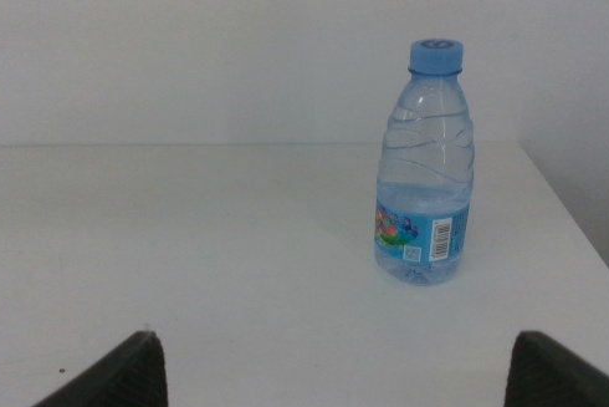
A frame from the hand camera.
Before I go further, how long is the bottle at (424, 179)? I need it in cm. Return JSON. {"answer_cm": 16.2}
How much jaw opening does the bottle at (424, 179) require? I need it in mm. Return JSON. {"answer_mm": 58}
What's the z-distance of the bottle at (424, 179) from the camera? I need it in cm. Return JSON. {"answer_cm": 35.9}
